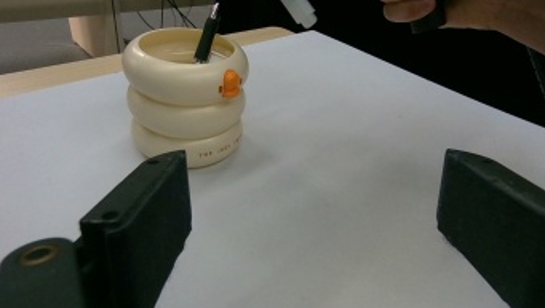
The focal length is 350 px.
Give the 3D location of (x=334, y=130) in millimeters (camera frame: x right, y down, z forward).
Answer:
(73, -28, 401)

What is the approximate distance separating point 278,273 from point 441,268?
0.127 meters

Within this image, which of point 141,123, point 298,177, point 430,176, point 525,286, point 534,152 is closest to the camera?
point 525,286

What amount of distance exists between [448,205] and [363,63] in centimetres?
52.7

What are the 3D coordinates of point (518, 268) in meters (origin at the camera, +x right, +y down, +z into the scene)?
(0.054, 0.025, 0.074)

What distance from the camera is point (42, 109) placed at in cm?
36.1

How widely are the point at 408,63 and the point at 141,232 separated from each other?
41.31 inches

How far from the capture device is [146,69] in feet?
0.861

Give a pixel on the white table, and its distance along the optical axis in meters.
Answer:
(349, 152), 0.370 meters

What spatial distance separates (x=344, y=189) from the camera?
322mm

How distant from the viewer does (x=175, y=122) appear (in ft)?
0.920

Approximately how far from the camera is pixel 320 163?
348 millimetres

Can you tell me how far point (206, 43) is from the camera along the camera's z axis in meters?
0.300

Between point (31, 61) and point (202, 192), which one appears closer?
point (202, 192)

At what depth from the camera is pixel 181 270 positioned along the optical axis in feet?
0.772

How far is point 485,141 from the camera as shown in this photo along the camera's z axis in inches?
16.75

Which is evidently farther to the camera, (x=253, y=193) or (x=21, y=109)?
(x=21, y=109)

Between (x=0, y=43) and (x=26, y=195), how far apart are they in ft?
7.266
